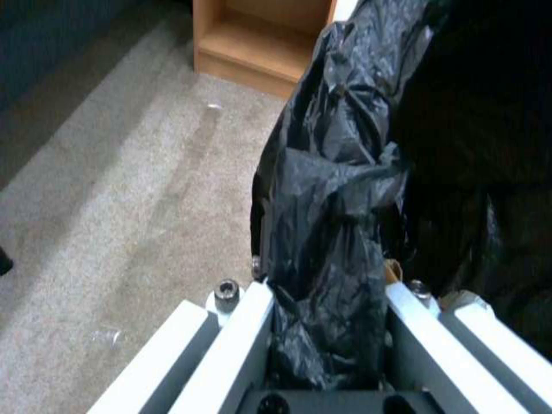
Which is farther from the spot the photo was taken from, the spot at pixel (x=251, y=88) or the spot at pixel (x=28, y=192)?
the spot at pixel (x=251, y=88)

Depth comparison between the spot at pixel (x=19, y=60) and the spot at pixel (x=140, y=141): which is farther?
the spot at pixel (x=140, y=141)

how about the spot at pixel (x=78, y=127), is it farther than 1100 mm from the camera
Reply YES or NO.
NO

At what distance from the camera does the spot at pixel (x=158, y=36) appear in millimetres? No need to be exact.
approximately 997 mm

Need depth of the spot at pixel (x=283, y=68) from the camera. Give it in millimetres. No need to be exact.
approximately 892 mm

